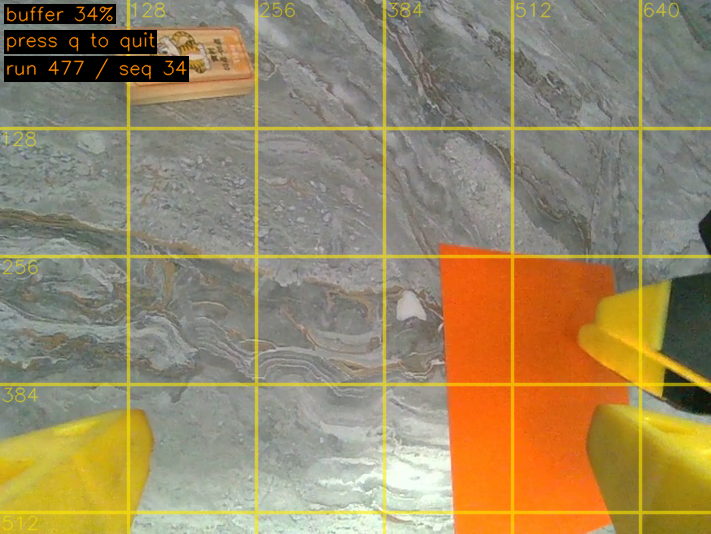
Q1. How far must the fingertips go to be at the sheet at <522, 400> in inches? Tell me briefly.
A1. The sheet at <522, 400> is 9.2 inches away.

